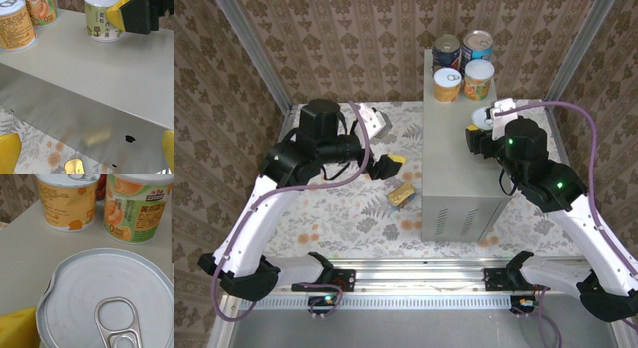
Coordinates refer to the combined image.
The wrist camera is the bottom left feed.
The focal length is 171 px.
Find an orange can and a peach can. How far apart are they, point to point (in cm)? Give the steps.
Orange can: at (68, 197), depth ≈ 18.5 cm
Peach can: at (138, 201), depth ≈ 17.3 cm
Difference across the image ≈ 7.5 cm
Depth difference = 18.5 - 17.3 = 1.2 cm
Straight-line distance = √(difference across the image² + depth difference²) = √(7.5² + 1.2²) = 7.6 cm
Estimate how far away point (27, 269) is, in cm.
16.9
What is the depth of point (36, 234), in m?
0.208
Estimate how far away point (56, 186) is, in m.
0.176
